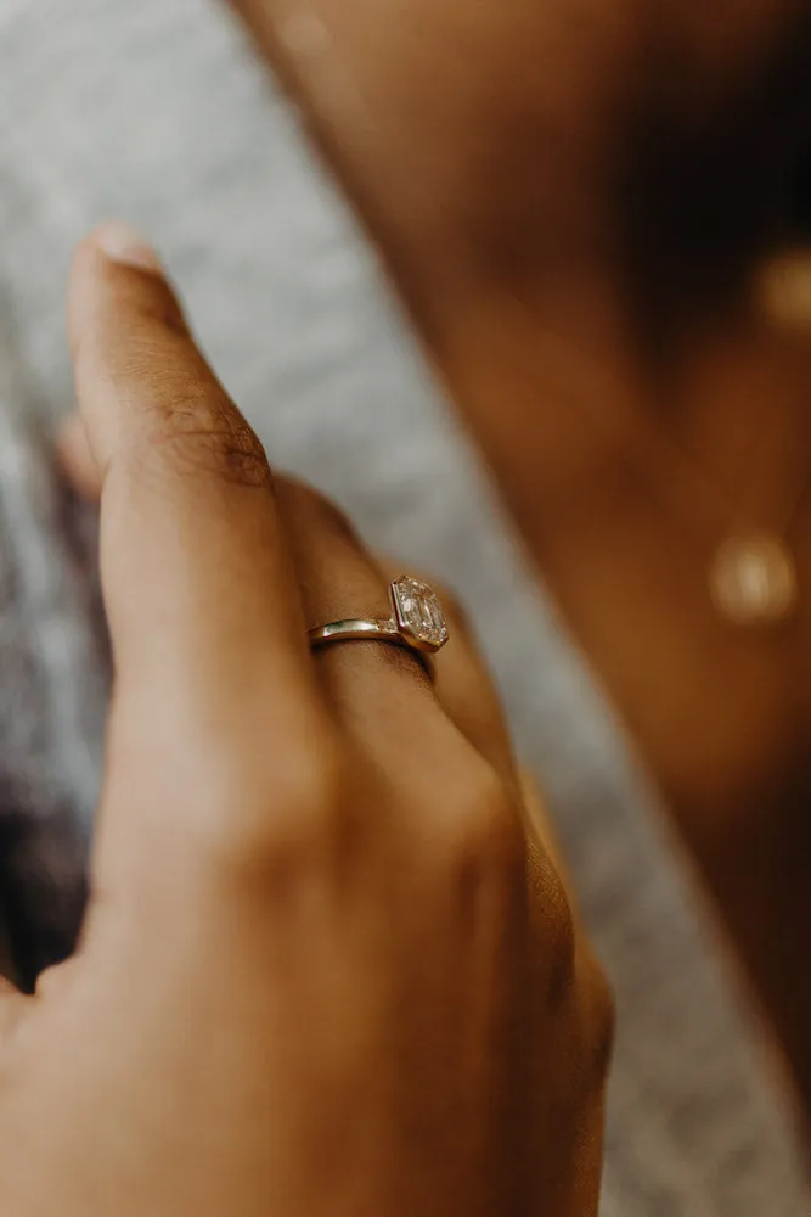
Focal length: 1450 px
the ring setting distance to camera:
0.162m
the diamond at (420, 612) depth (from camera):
0.165m
